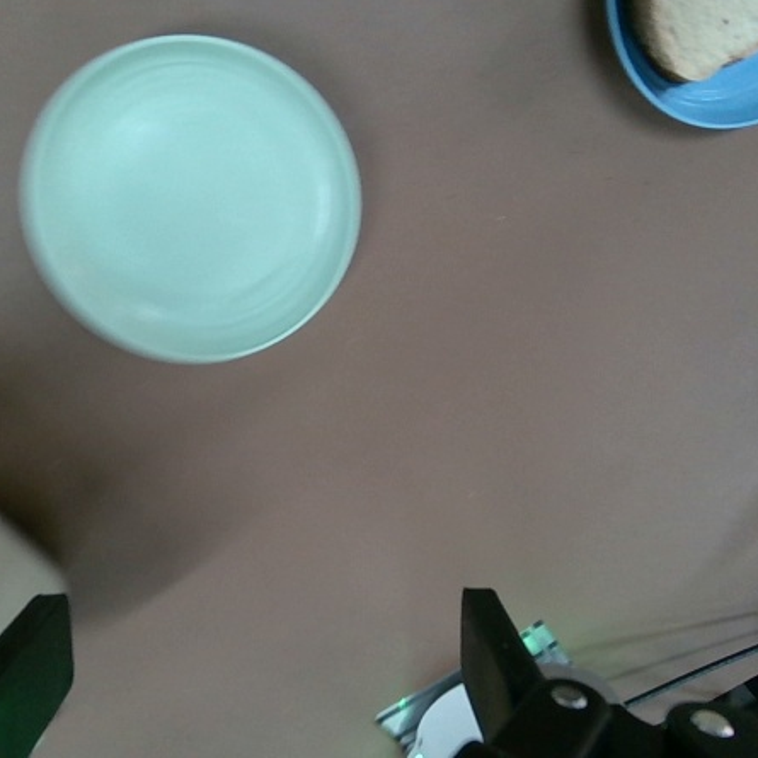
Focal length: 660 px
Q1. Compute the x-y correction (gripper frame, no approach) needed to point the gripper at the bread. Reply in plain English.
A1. Move 253 millimeters right and 257 millimeters up.

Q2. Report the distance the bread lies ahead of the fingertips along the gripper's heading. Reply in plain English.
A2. 257 millimeters.

